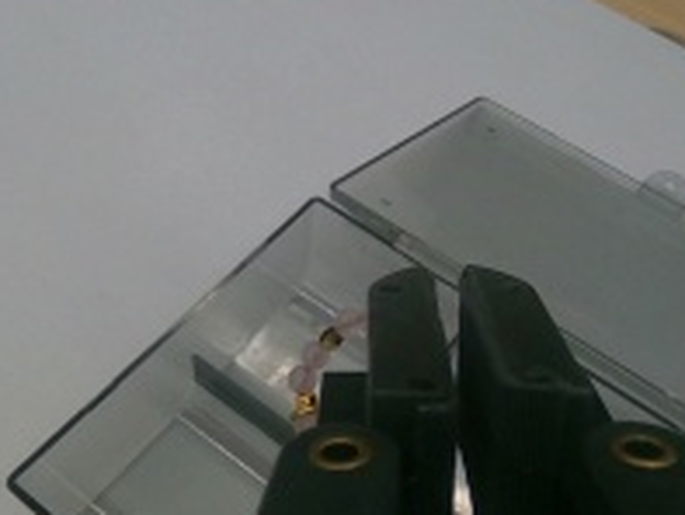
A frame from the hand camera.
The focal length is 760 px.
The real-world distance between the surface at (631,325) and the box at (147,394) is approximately 17.4 cm.
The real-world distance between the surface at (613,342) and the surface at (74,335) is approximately 19.0 cm.
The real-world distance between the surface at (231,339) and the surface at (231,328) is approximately 0.6 cm.
